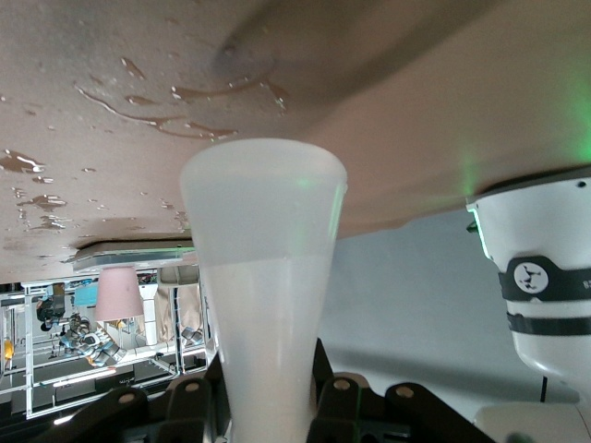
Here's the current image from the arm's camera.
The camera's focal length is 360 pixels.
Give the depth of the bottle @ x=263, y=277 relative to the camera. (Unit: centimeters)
12.3 cm.
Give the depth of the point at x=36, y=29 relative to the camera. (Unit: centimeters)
10.1 cm.
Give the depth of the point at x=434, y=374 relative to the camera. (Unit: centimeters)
149.4 cm.
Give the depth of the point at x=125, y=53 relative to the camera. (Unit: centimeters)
11.5 cm.
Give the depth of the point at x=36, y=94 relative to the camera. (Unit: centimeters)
13.2 cm.
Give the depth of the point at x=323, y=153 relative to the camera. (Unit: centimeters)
13.7 cm.
